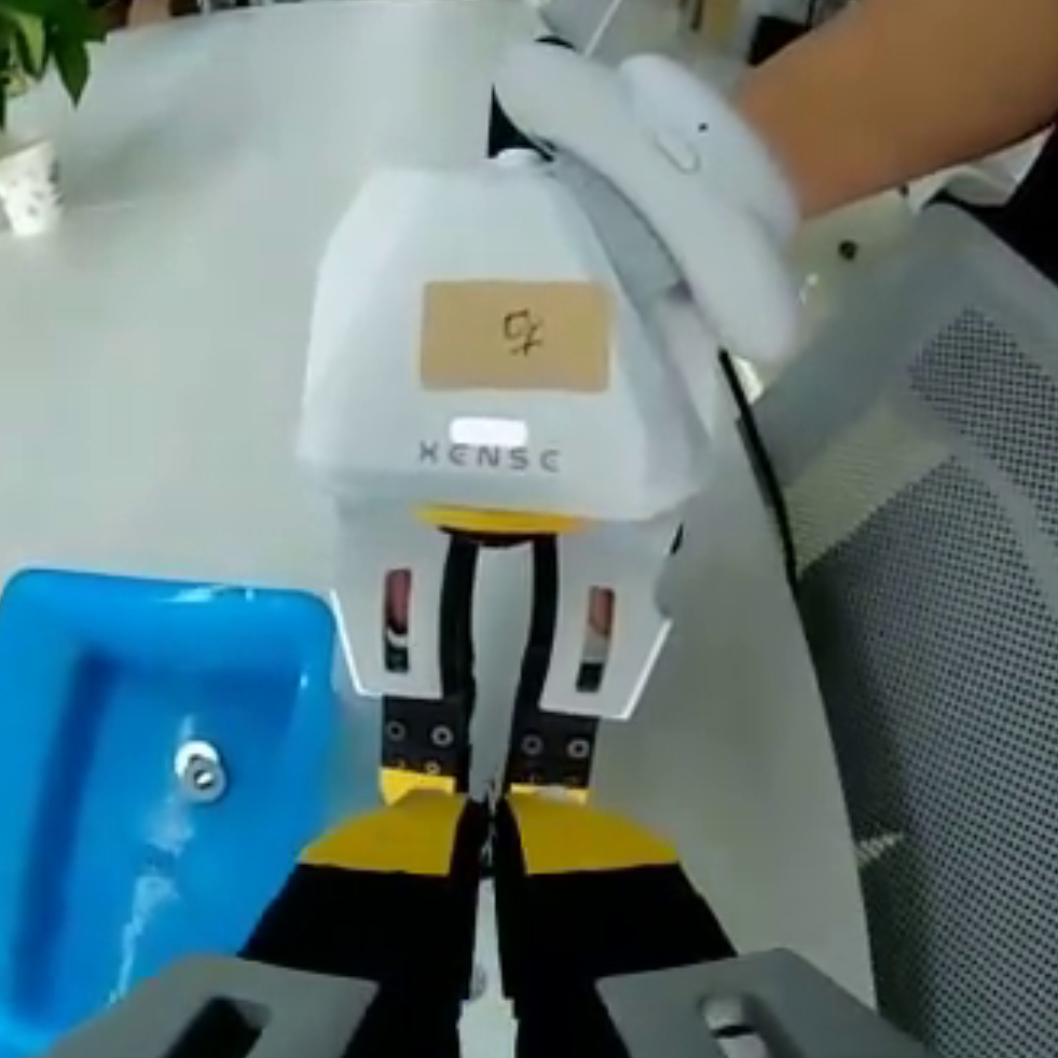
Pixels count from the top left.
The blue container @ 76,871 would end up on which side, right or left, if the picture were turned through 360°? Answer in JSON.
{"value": "left"}

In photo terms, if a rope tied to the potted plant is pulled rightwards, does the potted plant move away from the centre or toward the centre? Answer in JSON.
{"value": "toward the centre"}

